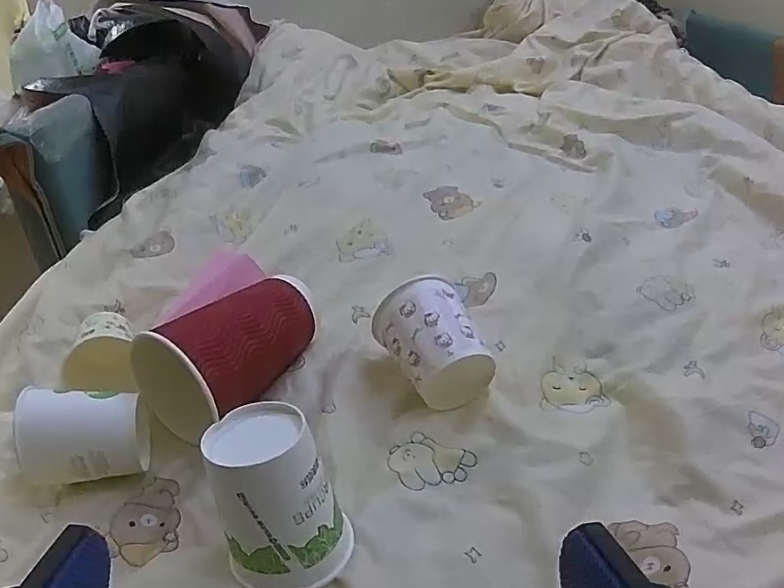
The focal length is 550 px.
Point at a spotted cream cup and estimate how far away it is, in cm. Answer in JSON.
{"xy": [100, 348], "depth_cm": 36.3}
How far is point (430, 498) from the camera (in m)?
0.308
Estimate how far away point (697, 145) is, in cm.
60.6
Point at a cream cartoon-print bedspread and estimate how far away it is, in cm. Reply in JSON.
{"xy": [667, 334], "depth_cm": 36.1}
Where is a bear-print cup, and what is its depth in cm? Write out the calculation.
Pixel: (435, 341)
Endpoints: (395, 288), (479, 395)
Span in pixels = sqrt((479 - 395)^2 + (395 - 288)^2) = 136 px
Physical span ≈ 9.0 cm
Depth = focal length * physical span / span in pixels = 550 * 9.0 / 136 = 36.4 cm
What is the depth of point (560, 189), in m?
0.560
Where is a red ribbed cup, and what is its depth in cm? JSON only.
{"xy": [223, 351], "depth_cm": 34.1}
